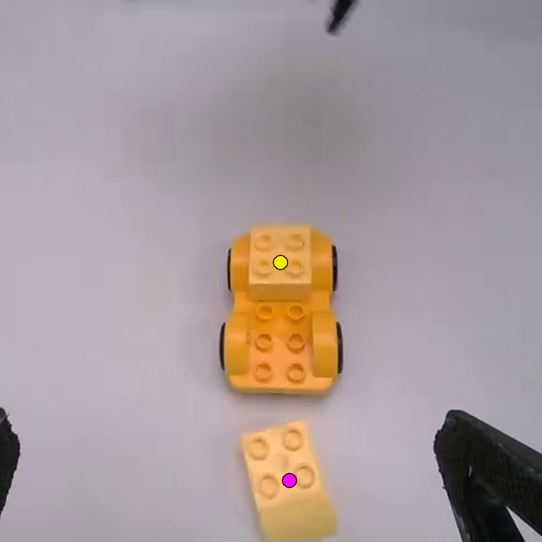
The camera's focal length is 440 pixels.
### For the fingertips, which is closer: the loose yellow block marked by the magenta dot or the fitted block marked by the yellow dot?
the loose yellow block

